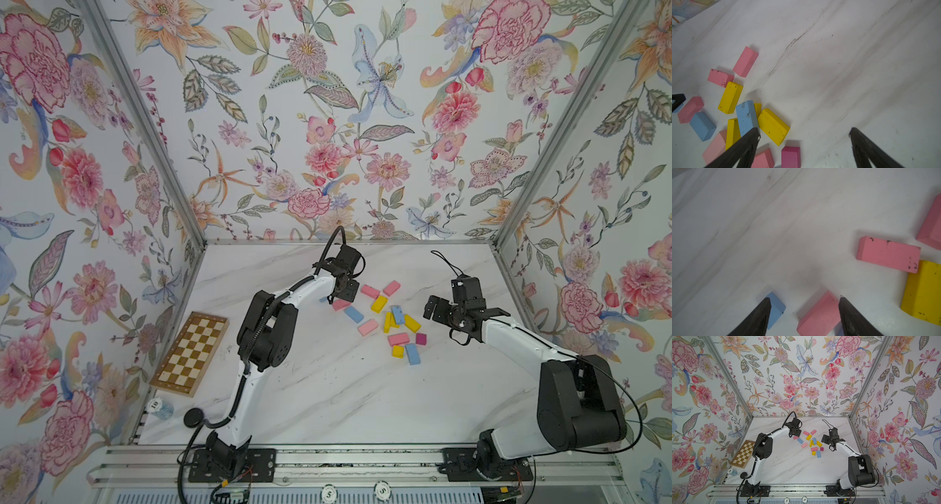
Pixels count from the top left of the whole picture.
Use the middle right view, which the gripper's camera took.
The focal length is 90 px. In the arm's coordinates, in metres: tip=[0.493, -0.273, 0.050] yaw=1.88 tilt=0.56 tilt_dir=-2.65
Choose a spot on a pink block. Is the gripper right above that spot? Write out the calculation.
Pink block: pixel (818, 315)
Spot straight below the gripper: (808, 290)
Gap right in the image ≈ 0.014 m
Gap up in the image ≈ -0.022 m
Image right, in the arm's axes = (cos(yaw), sin(yaw)) = (cos(1.88), sin(1.88)) = (-0.304, 0.953)
Image up, in the arm's axes = (-sin(yaw), cos(yaw)) = (-0.953, -0.304)
Move = gap right × image right + gap up × image up = 0.014 × (-0.304, 0.953) + (-0.022) × (-0.953, -0.304) = (0.017, 0.020) m
New position = tip + move = (0.493, -0.273) + (0.017, 0.020) = (0.510, -0.253) m
Length of the move = √(0.017² + 0.020²) = 0.026 m
Lined up (within 0.02 m)? 0.026 ≥ 0.02, so no
